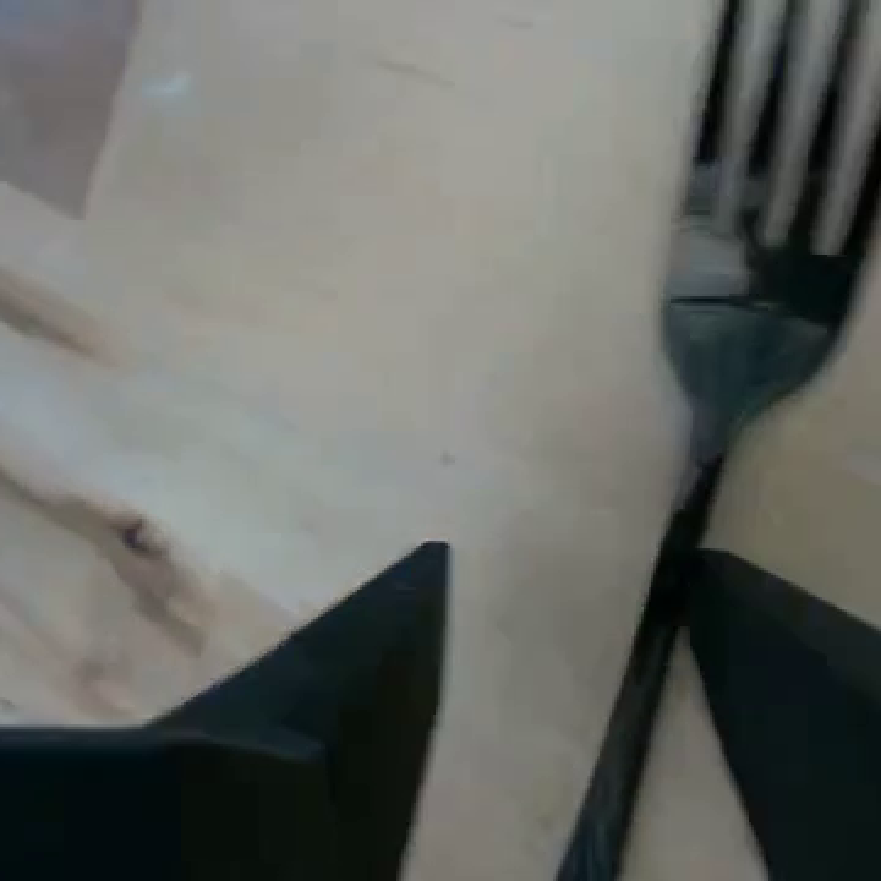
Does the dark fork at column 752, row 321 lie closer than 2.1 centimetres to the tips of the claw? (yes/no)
No
